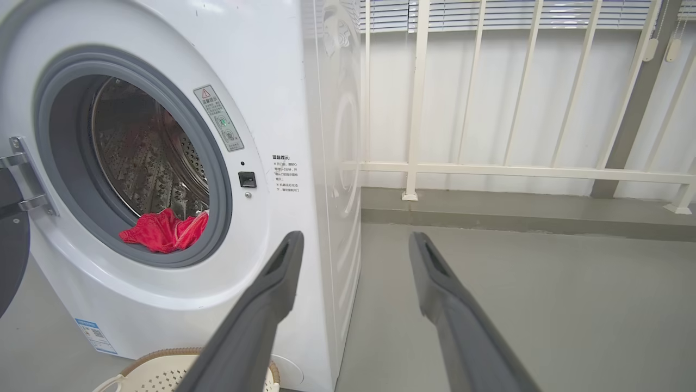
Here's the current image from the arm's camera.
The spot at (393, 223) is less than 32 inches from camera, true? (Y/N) N
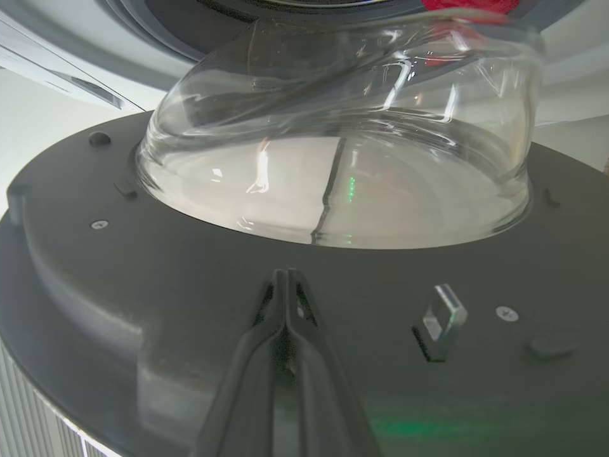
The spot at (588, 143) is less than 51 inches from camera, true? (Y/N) Y
